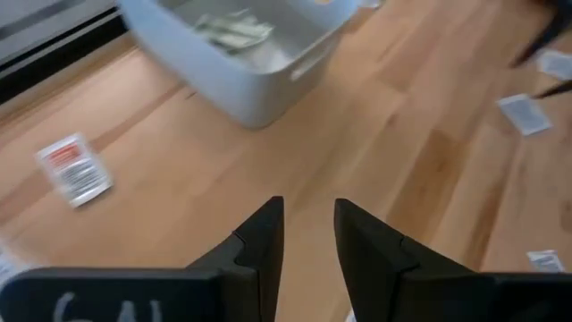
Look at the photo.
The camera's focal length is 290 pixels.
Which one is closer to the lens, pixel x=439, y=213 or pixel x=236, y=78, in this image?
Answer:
pixel x=236, y=78
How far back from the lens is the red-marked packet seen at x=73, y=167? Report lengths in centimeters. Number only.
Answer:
23
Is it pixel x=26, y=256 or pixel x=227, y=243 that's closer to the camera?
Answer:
pixel x=227, y=243
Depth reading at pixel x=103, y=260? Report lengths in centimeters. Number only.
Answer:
20
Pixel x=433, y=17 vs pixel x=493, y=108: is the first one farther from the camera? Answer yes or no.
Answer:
Yes.
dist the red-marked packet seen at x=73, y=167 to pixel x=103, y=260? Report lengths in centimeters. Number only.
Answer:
8
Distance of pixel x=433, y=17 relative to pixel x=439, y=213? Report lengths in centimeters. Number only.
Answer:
30
